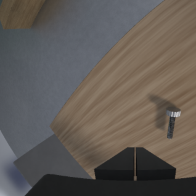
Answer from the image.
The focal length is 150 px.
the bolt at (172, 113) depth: 0.195 metres
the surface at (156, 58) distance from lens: 0.209 metres
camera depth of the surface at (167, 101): 0.216 metres
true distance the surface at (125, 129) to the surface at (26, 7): 1.913 metres
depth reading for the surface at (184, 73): 0.191 metres
